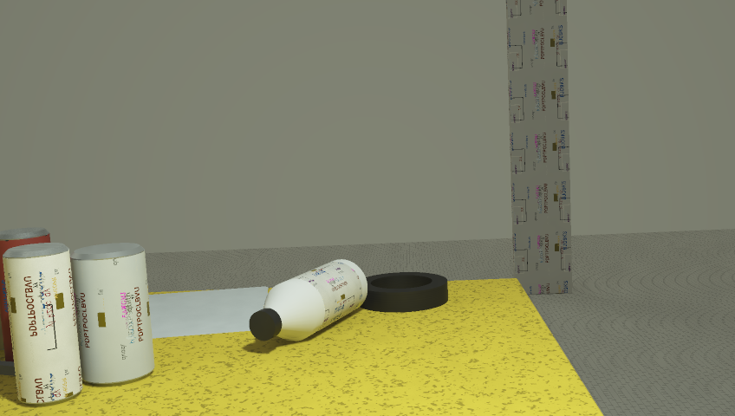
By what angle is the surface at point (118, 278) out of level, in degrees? 90
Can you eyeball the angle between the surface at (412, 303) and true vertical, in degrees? 0
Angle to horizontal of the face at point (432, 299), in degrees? 90
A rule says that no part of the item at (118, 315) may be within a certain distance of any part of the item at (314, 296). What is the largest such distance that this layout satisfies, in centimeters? 9.3
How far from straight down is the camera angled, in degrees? 83
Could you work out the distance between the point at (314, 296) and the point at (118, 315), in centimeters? 20.0
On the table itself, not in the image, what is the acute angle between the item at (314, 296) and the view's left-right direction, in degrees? 65
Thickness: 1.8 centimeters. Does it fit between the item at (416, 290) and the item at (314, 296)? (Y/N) N.
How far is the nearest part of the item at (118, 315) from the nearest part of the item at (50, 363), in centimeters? 0.7
